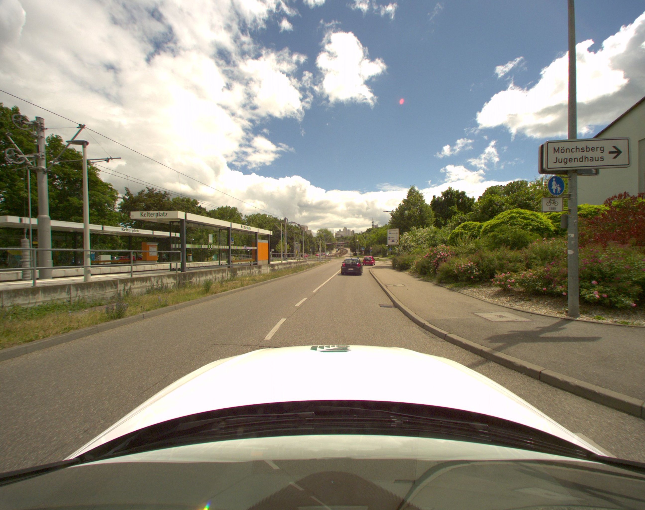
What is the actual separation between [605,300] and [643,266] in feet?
3.34

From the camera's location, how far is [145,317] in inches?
228

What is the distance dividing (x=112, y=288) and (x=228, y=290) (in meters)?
3.52

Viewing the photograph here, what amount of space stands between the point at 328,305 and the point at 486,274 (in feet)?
21.7

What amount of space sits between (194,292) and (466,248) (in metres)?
13.6

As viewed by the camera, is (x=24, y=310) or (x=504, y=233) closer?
(x=24, y=310)

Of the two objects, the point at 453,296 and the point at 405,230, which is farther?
the point at 405,230

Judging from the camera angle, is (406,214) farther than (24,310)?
Yes

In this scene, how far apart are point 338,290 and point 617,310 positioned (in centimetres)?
825

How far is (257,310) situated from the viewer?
267 inches

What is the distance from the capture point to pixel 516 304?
21.3ft

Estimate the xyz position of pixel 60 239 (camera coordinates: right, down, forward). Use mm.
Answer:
(-33030, -1768, 29958)

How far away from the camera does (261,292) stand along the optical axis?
1016 centimetres

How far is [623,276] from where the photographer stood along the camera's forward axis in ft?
17.7

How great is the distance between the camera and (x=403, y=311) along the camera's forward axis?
22.4ft

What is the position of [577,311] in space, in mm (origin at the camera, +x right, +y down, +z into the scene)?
(5559, 1277, 5350)

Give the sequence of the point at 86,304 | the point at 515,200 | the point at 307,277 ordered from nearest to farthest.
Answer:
the point at 86,304 < the point at 307,277 < the point at 515,200

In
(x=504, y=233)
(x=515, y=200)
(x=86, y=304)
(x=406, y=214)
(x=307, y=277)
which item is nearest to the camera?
(x=86, y=304)

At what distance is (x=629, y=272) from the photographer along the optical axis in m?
5.20

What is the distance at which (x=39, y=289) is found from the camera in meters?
5.80

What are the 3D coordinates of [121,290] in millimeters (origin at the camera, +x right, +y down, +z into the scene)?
(-6546, 1162, 7699)

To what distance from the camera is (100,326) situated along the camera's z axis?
486 centimetres

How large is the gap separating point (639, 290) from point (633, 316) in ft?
4.48
